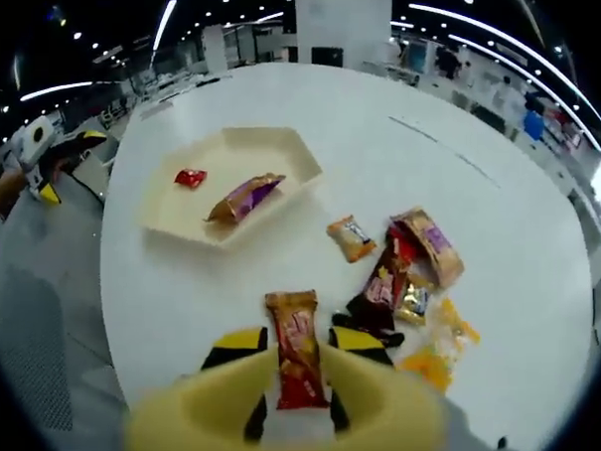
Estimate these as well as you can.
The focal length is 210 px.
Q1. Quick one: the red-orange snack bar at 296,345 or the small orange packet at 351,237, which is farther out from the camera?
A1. the small orange packet

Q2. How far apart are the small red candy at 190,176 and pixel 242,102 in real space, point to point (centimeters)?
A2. approx. 36.9 centimeters

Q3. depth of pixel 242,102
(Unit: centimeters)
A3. approx. 48.1 centimeters

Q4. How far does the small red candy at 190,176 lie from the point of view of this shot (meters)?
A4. approx. 0.231 meters

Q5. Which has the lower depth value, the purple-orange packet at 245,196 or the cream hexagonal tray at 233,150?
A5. the purple-orange packet

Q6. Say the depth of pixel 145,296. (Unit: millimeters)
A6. approx. 147 millimeters

